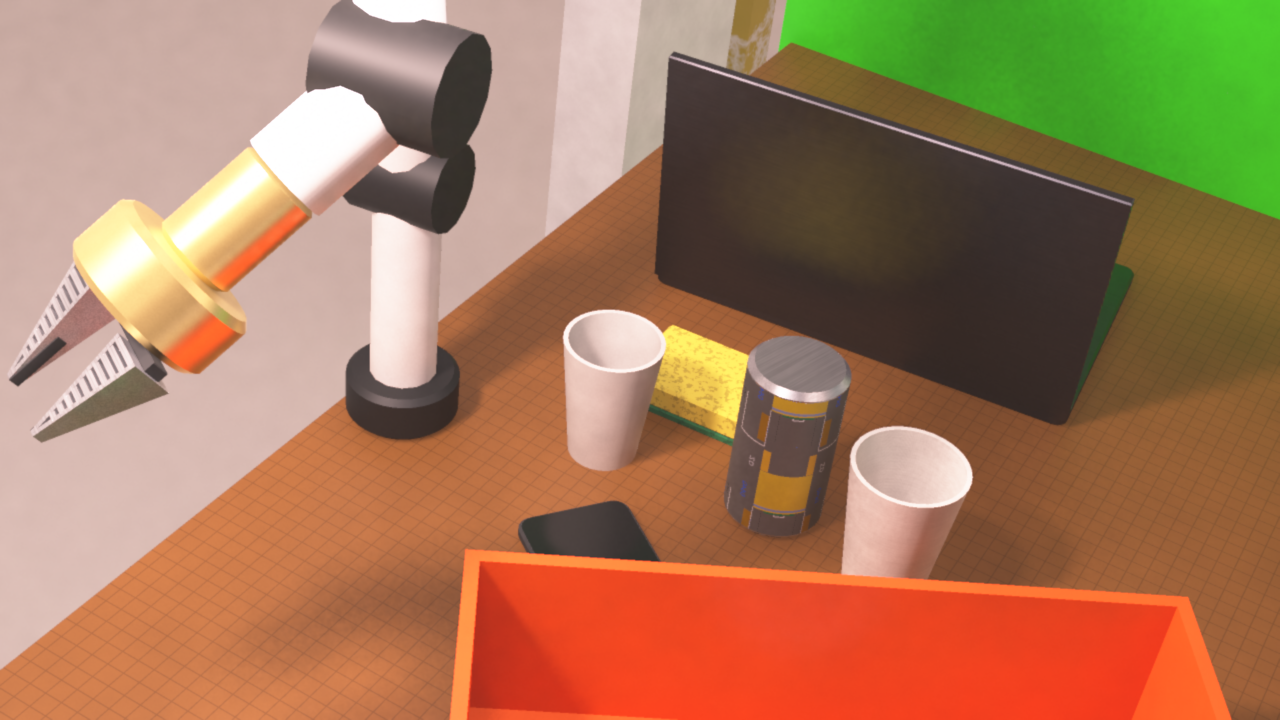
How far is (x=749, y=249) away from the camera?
1.33 meters

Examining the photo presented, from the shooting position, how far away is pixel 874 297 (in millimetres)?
1301

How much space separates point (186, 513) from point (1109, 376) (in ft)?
4.52

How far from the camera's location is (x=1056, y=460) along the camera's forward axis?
1272 millimetres

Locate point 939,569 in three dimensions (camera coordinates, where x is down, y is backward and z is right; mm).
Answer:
(136, -1170, 195)

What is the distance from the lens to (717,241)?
133.6cm

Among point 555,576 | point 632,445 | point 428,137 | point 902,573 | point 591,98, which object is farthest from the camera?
point 591,98

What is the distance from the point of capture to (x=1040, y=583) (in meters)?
1.17

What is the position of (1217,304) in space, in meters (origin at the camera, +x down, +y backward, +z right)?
(-0.045, -1.451, 0.466)

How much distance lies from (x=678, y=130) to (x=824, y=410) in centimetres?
27.4

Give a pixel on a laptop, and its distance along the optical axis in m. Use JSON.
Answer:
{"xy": [887, 239], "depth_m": 1.261}

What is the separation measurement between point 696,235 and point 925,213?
0.19 meters

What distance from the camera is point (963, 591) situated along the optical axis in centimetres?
98.2

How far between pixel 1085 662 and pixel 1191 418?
370 mm

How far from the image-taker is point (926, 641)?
1.00 meters

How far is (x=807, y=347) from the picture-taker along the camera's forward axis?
1.14 meters

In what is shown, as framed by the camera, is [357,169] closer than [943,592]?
Yes
